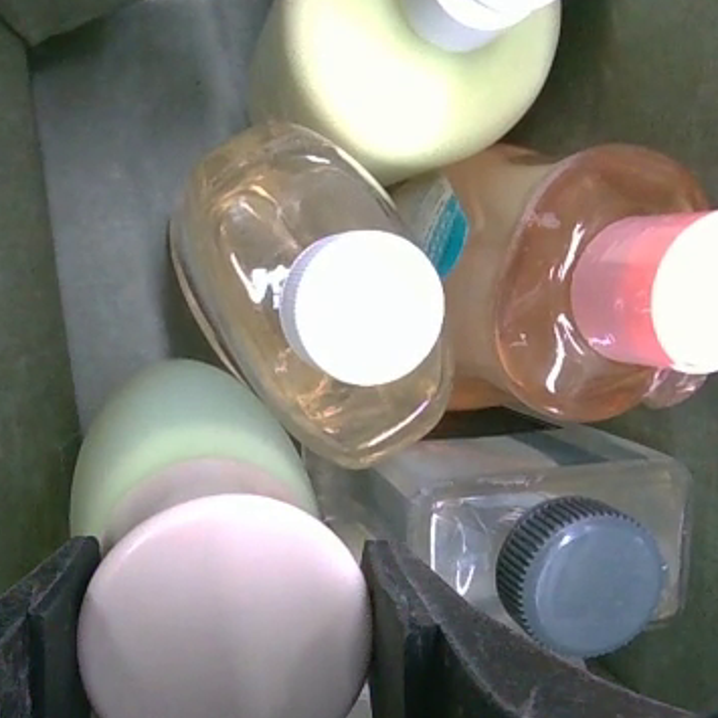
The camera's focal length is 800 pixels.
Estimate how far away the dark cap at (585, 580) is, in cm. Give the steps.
Actual size: about 3.8 cm
Edge pixels: (505, 540), (656, 616)
Size in the image = sqrt((656 - 505)^2 + (616 - 540)^2) = 169 px
Distance = focal length * actual size / size in the image = 800 * 3.8 / 169 = 18.0 cm
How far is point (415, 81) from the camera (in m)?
0.202
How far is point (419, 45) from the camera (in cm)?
19.5
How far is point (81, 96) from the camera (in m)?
0.301
